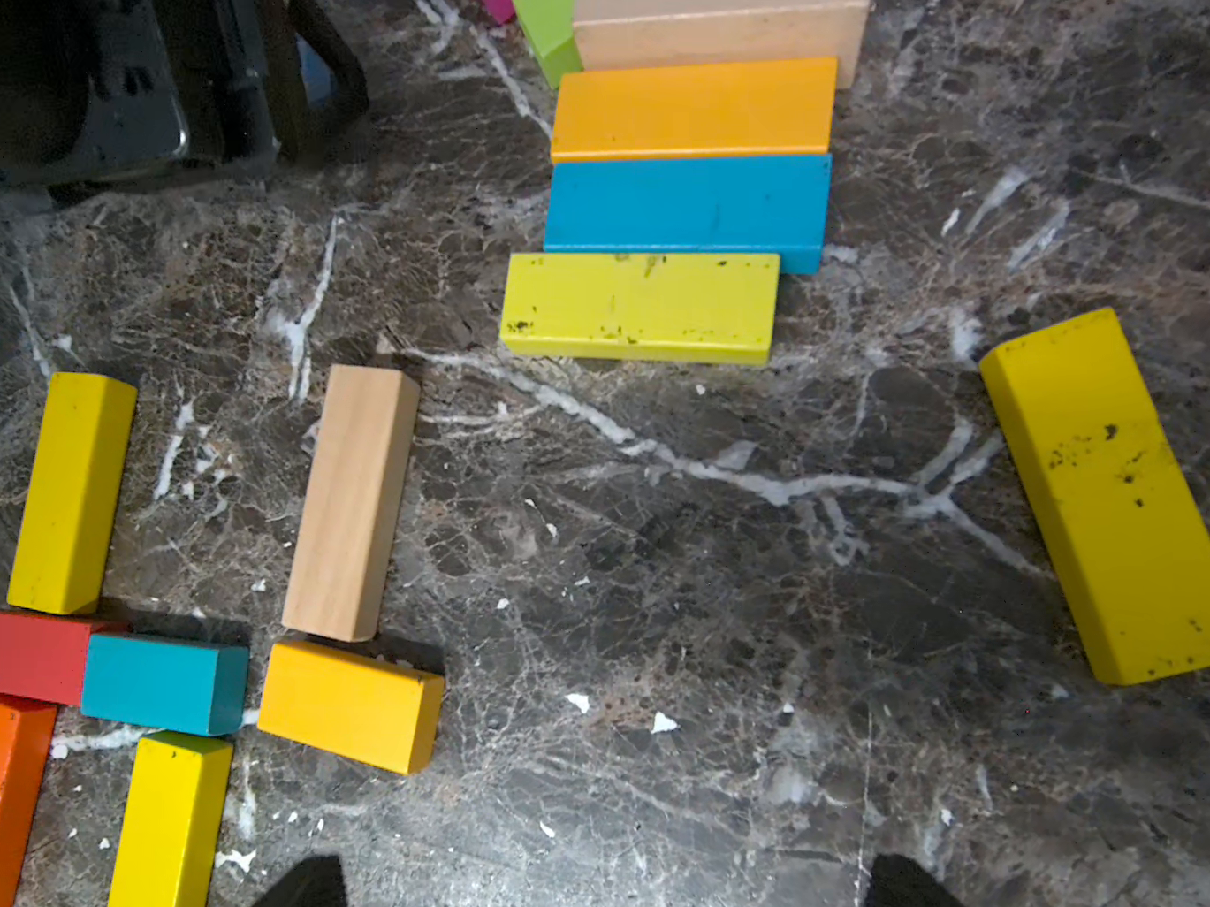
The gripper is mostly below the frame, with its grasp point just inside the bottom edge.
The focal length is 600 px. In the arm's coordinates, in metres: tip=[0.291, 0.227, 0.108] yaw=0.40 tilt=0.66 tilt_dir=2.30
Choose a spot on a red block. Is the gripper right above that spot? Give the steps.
Red block: at (33, 648)
Spot straight below the gripper: (675, 767)
Error right in the image ≈ -0.248 m
Error up in the image ≈ 0.032 m
Image right, in the arm's axes = (cos(yaw), sin(yaw)) = (cos(0.40), sin(0.40)) = (0.921, 0.389)
Image up, in the arm's axes = (-sin(yaw), cos(yaw)) = (-0.389, 0.921)
Move = error right × image right + error up × image up = -0.248 × (0.921, 0.389) + 0.032 × (-0.389, 0.921) = (-0.241, -0.067) m
Target = tip + move = (0.291, 0.227) + (-0.241, -0.067) = (0.050, 0.160) m
Length of the move = √((-0.241)² + (-0.067)²) = 0.250 m
Lined up (within 0.02 m)? 0.250 ≥ 0.02, so no
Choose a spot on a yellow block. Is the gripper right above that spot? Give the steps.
Yellow block: at (1146, 585)
Spot straight below the gripper: (675, 767)
Error right in the image ≈ 0.124 m
Error up in the image ≈ 0.051 m
Image right, in the arm's axes = (cos(yaw), sin(yaw)) = (cos(0.40), sin(0.40)) = (0.921, 0.389)
Image up, in the arm's axes = (-sin(yaw), cos(yaw)) = (-0.389, 0.921)
Move = error right × image right + error up × image up = 0.124 × (0.921, 0.389) + 0.051 × (-0.389, 0.921) = (0.094, 0.095) m
Target = tip + move = (0.291, 0.227) + (0.094, 0.095) = (0.385, 0.322) m
Length of the move = √(0.094² + 0.095²) = 0.134 m
Lined up (within 0.02 m)? 0.134 ≥ 0.02, so no
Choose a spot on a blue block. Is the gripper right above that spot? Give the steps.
Blue block: at (734, 202)
Spot straight below the gripper: (675, 767)
Error right in the image ≈ 0.023 m
Error up in the image ≈ 0.166 m
Image right, in the arm's axes = (cos(yaw), sin(yaw)) = (cos(0.40), sin(0.40)) = (0.921, 0.389)
Image up, in the arm's axes = (-sin(yaw), cos(yaw)) = (-0.389, 0.921)
Move = error right × image right + error up × image up = 0.023 × (0.921, 0.389) + 0.166 × (-0.389, 0.921) = (-0.043, 0.162) m
Target = tip + move = (0.291, 0.227) + (-0.043, 0.162) = (0.248, 0.389) m
Length of the move = √((-0.043)² + 0.162²) = 0.168 m
Lined up (within 0.02 m)? 0.168 ≥ 0.02, so no
